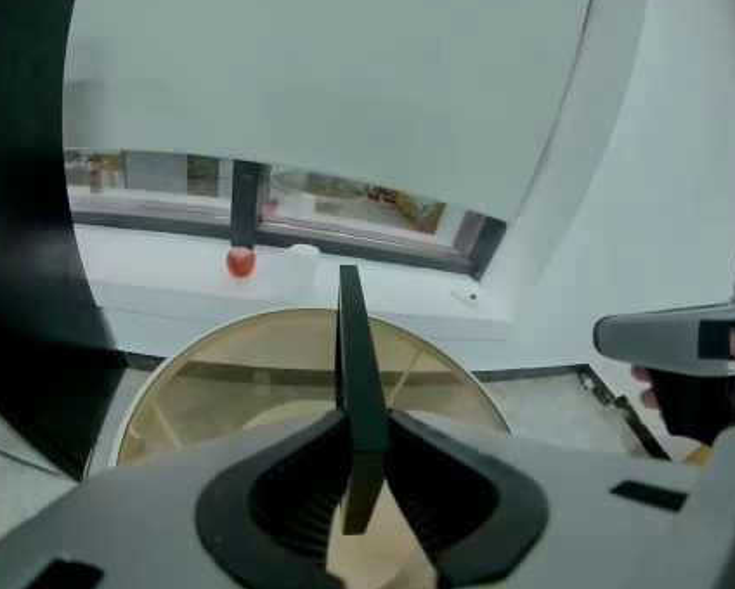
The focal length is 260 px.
Depth-wise, which is further back, the spot at (307, 316) or the spot at (155, 423)? spot at (307, 316)
Find the distance between the spot at (477, 258) and the camera. Give it in m. Roughly is fine. 1.03
What's the distance from my viewpoint to the spot at (562, 310)? Give it in m. Roughly is fine. 0.90
Tell me which of the spot at (195, 288) and the spot at (441, 302) is more distant from the lens. spot at (441, 302)
